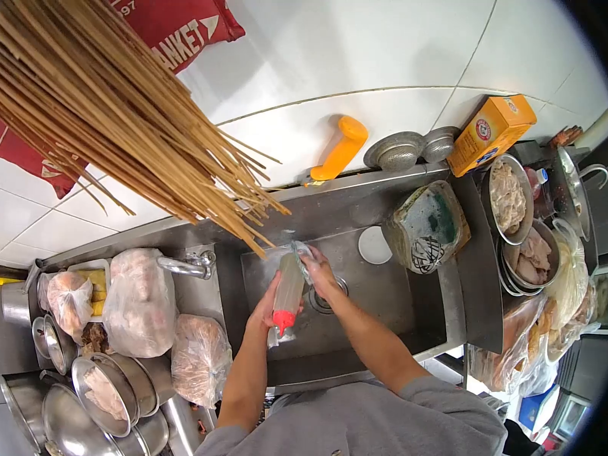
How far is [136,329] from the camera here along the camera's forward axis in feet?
1.063

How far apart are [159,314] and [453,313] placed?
25.45 inches

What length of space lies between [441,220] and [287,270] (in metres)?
0.361

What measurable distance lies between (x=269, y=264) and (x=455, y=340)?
21.99 inches

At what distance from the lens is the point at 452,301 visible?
45.5 centimetres

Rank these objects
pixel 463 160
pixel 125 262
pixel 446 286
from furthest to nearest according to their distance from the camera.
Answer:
pixel 446 286 → pixel 125 262 → pixel 463 160

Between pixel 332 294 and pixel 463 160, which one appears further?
pixel 332 294

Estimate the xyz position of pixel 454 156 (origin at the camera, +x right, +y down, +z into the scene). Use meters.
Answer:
(0.273, -0.125, 0.345)

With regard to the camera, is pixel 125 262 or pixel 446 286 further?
pixel 446 286

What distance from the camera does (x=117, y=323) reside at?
32.7 cm

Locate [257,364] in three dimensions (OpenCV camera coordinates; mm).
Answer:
(-87, 279, 413)

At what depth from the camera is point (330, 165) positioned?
0.317m

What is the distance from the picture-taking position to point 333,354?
2.008ft

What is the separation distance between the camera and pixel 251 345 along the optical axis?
44.6 cm

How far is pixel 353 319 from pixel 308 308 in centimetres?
25.1

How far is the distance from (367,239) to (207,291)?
465 mm

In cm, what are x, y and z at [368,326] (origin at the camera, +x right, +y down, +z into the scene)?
(12.8, 18.7, 41.1)

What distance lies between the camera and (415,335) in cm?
60.4

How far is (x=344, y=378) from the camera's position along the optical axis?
44.1 cm

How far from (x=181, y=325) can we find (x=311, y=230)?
1.340 feet

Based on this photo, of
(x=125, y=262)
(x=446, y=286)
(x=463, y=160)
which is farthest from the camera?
(x=446, y=286)

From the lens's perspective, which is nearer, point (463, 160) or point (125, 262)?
point (463, 160)

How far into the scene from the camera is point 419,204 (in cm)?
43.6
